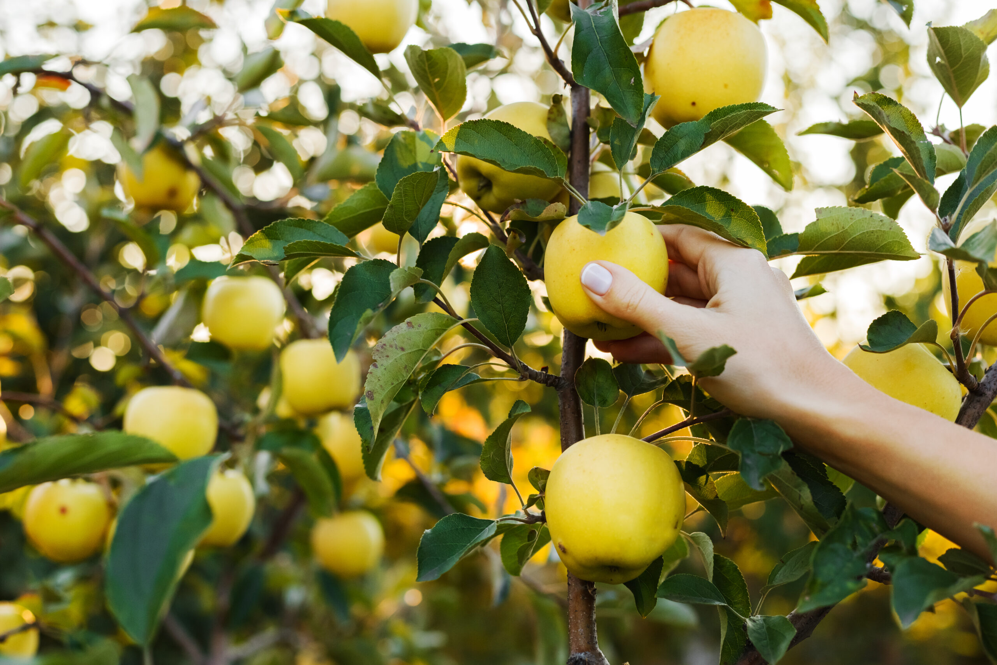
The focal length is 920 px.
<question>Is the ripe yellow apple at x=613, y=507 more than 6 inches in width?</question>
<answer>No</answer>
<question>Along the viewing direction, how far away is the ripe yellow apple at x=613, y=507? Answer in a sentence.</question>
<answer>The ripe yellow apple at x=613, y=507 has a depth from the camera of 17.7 inches.</answer>
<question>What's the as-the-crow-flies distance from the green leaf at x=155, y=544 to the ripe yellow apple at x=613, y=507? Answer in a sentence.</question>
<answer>The direct distance between the green leaf at x=155, y=544 and the ripe yellow apple at x=613, y=507 works out to 8.5 inches.</answer>
